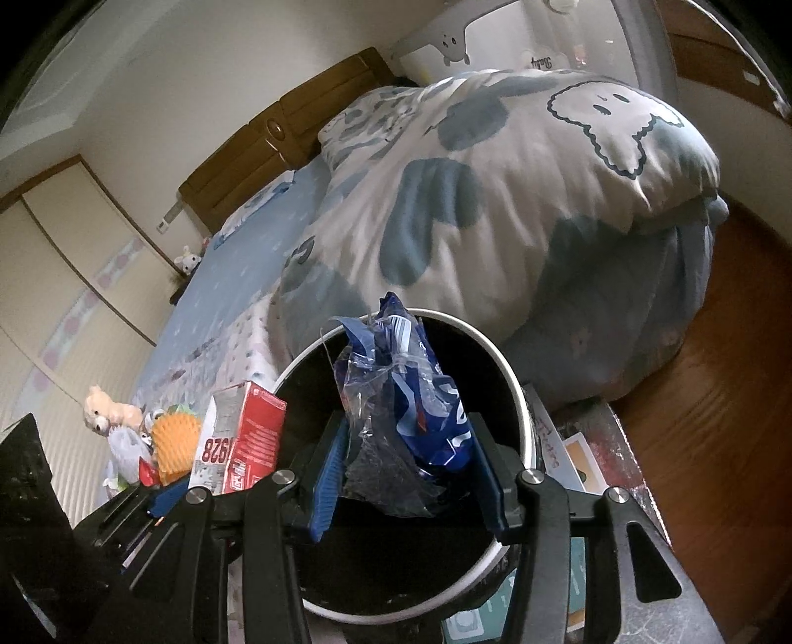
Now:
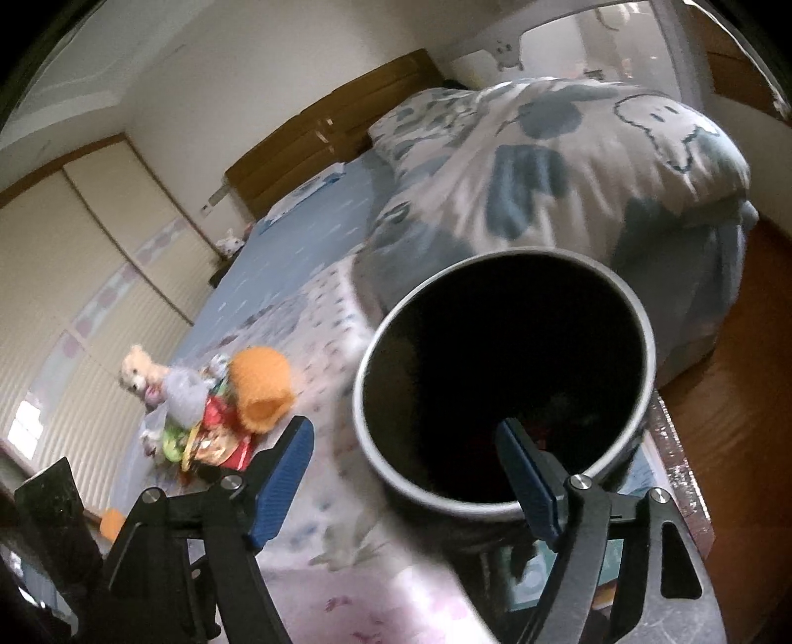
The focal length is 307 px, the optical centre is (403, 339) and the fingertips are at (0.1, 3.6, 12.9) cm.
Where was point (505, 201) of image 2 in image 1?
[402, 237]
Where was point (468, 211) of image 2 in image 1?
[364, 250]
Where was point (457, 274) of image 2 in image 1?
[339, 338]
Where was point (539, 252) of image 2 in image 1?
[421, 312]
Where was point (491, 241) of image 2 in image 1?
[383, 289]
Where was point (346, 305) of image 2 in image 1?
[254, 360]
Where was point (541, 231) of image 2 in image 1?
[442, 272]
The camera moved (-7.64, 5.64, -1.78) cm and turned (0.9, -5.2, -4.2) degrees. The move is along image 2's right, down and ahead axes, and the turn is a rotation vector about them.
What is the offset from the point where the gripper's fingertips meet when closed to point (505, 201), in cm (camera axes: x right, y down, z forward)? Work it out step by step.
In image 1: (402, 237)
Lens distortion: too large to triangulate
Estimated depth ≈ 28.6 cm
Right of the camera ≈ 10.7 cm
Down from the camera ≈ -14.5 cm
From the fingertips = (right, down, depth) - fingertips = (10.7, -14.5, 28.6) - (0.1, 3.6, 12.9) = (10.6, -18.1, 15.7) cm
Between the fingers? no
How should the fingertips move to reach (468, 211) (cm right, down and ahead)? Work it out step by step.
In image 1: (364, 250)
Lens distortion: too large to triangulate
Estimated depth ≈ 31.1 cm
Right of the camera ≈ 7.1 cm
Down from the camera ≈ -14.1 cm
From the fingertips = (right, down, depth) - fingertips = (7.1, -14.1, 31.1) - (0.1, 3.6, 12.9) = (7.0, -17.7, 18.2) cm
Between the fingers? no
